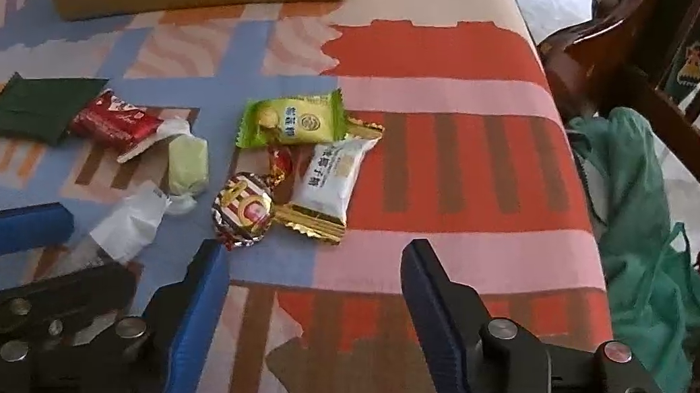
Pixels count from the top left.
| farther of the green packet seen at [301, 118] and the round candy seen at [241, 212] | green packet |
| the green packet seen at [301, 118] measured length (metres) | 0.05 |
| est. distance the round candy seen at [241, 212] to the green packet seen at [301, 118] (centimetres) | 5 |
